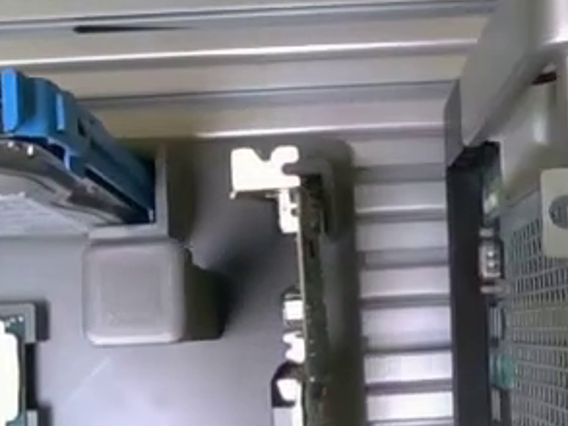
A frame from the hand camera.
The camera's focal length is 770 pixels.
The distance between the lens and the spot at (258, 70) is 14.7 in.
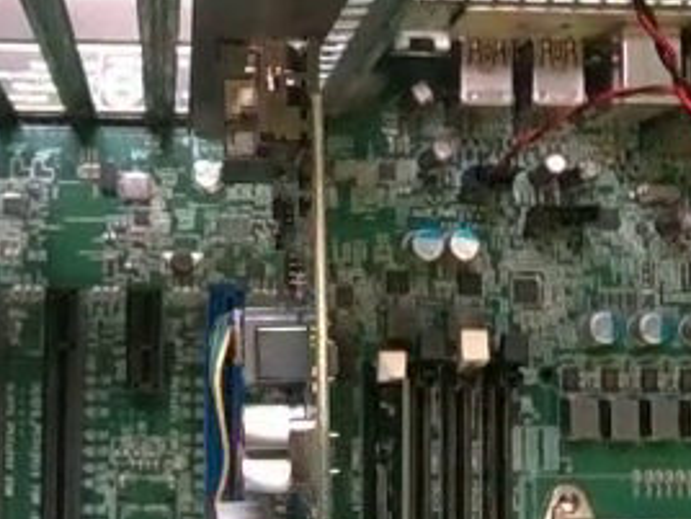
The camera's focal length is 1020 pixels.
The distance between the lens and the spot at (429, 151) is 10.3 in.
